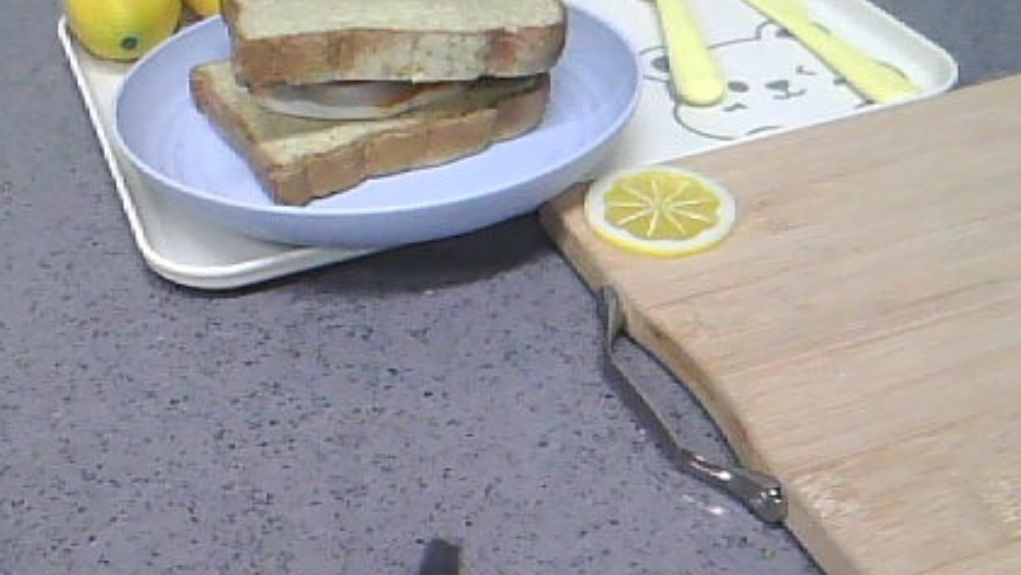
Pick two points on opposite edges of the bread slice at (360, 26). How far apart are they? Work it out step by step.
True span: about 13.4 cm
Edges: (229, 30), (566, 21)
Span in pixels = sqrt((566 - 229)^2 + (30 - 21)^2) = 337 px
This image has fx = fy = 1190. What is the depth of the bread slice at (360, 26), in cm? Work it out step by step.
Distance from the camera = focal length * true span / span in pixels = 1190 * 13.4 / 337 = 47.3 cm
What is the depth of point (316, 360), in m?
0.44
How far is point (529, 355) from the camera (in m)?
0.43
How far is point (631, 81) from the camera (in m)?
0.49
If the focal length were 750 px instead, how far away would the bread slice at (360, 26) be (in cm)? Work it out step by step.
Distance from the camera = focal length * true span / span in pixels = 750 * 13.4 / 337 = 29.8 cm
